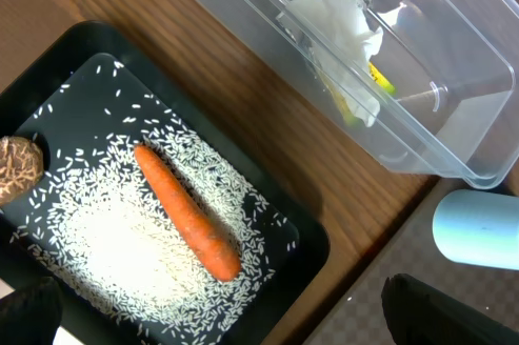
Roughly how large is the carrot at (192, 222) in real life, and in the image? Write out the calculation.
Actual span ≈ 13.7 cm
Endpoints: (135, 146), (234, 278)
Apparent span = √((234 − 135)² + (278 − 146)²) = 165 px
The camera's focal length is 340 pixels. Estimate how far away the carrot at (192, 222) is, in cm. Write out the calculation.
Depth = focal length × actual span / apparent span = 340 × 13.7 / 165 = 28.2 cm
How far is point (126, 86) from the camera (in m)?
0.293
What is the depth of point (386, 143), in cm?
29.2
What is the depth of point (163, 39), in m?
0.302
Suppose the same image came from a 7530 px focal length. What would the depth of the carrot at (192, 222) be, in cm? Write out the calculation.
Depth = focal length × actual span / apparent span = 7530 × 13.7 / 165 = 625.2 cm
